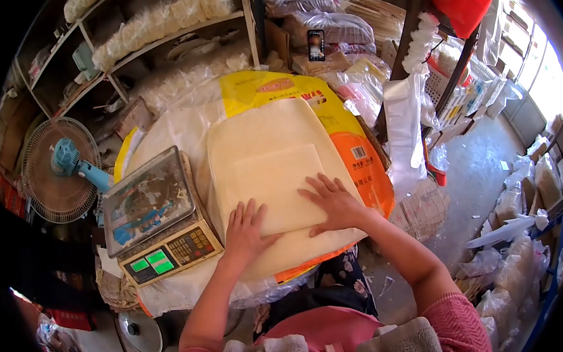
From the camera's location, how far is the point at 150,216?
418mm

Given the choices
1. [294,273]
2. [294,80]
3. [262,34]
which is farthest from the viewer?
[262,34]

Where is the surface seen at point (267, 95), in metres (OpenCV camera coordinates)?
(-0.056, -0.312, 0.710)

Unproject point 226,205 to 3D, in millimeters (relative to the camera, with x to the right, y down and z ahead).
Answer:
(-138, 73, 474)

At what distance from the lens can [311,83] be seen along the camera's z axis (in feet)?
2.377

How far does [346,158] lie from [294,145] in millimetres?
158

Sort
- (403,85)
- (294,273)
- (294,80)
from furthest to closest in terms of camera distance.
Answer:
(294,80) > (294,273) > (403,85)

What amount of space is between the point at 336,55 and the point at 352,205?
779mm

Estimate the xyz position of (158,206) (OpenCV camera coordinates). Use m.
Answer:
(-0.319, 0.079, 0.429)

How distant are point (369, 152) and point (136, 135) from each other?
0.940 metres

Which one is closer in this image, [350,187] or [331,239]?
[331,239]

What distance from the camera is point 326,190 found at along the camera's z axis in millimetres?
425

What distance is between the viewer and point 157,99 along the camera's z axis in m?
0.764

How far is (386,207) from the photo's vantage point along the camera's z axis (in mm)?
498

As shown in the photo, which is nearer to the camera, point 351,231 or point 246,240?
point 246,240

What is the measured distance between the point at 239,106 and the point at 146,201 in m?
0.460

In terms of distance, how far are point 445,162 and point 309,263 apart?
4.693ft

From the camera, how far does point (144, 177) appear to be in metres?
0.473

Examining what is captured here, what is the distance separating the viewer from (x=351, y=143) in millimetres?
556

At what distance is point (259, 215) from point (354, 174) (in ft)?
0.947

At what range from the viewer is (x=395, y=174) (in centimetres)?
42.0

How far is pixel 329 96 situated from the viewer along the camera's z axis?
0.672m

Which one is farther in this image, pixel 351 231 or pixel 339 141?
pixel 339 141
